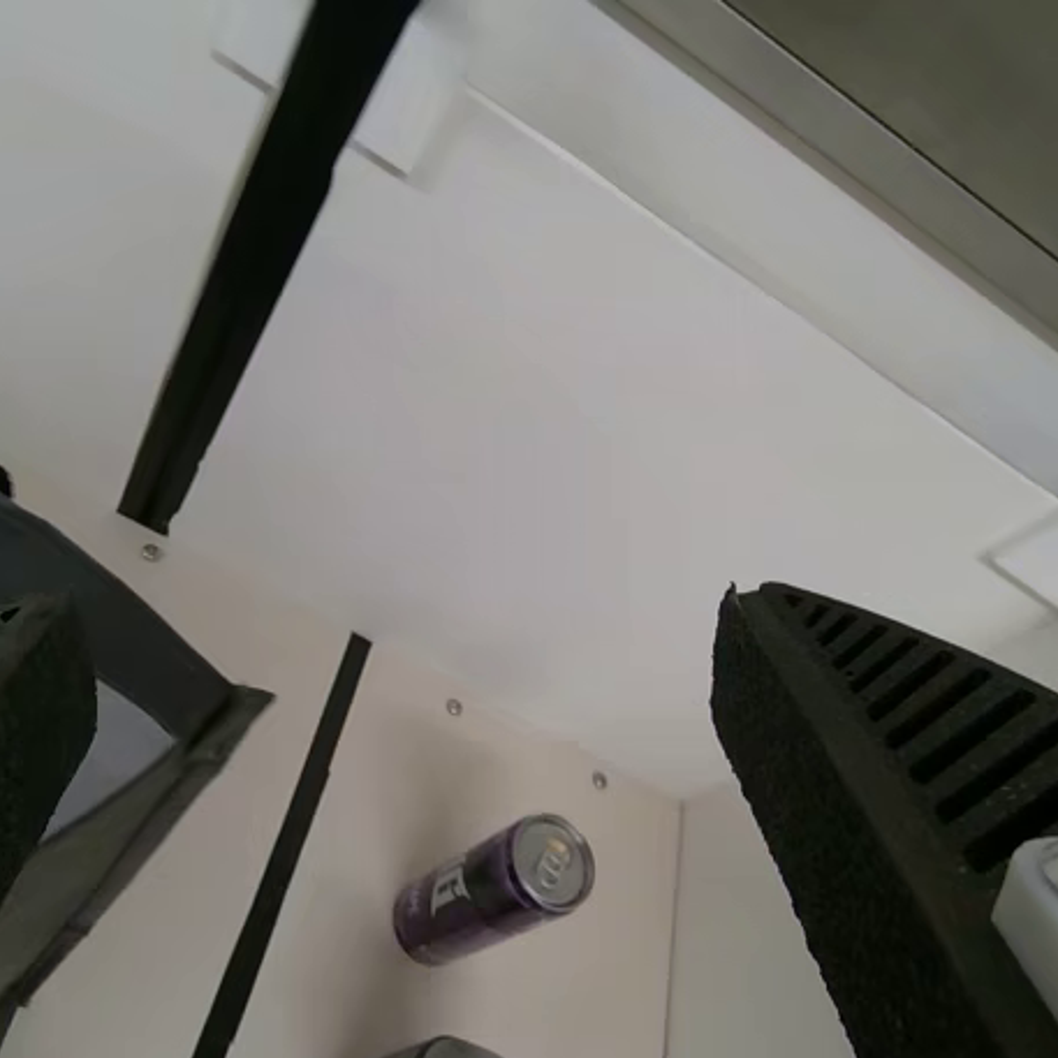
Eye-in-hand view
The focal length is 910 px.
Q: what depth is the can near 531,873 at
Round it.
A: Depth: 0.50 metres.
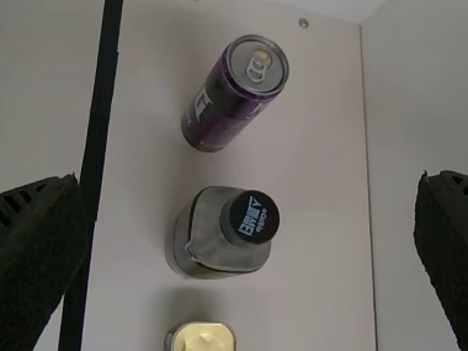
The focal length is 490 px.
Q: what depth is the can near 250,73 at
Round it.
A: Depth: 0.39 metres.
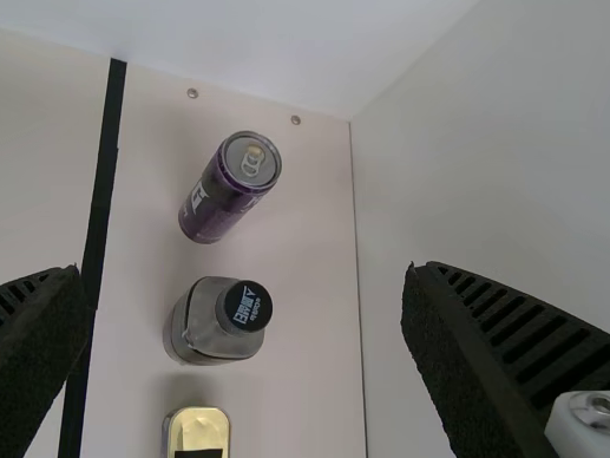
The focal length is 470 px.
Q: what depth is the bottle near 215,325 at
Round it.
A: Depth: 0.35 metres.
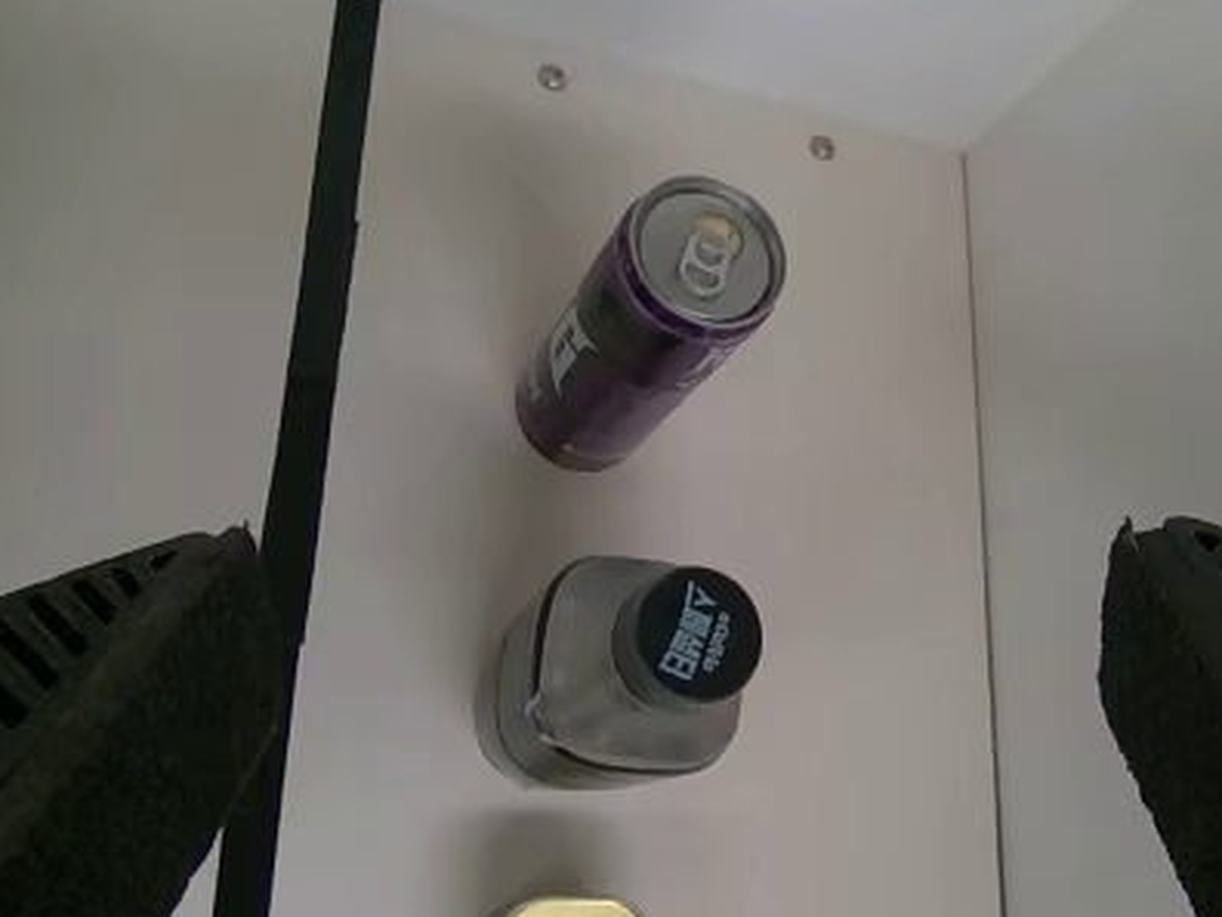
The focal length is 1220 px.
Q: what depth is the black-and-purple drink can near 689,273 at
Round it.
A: Depth: 0.39 metres.
